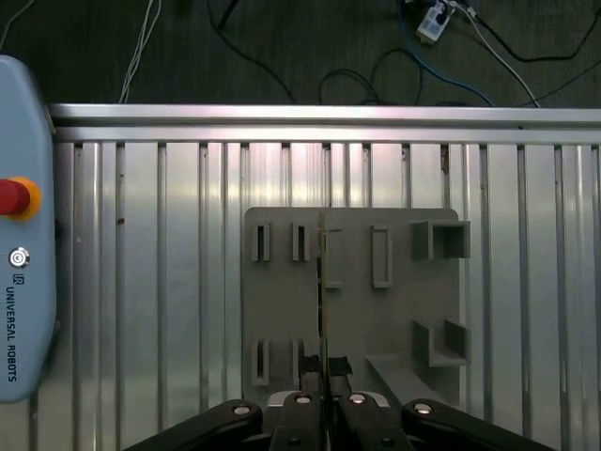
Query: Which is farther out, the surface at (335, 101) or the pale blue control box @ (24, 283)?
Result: the surface at (335, 101)
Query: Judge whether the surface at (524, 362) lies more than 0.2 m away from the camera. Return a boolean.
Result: true
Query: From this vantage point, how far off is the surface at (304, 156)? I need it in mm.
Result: about 365 mm
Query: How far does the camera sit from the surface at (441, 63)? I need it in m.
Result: about 1.241 m
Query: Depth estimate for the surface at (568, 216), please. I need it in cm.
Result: about 37.5 cm
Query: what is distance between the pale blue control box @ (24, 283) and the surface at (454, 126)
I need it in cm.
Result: about 42.2 cm
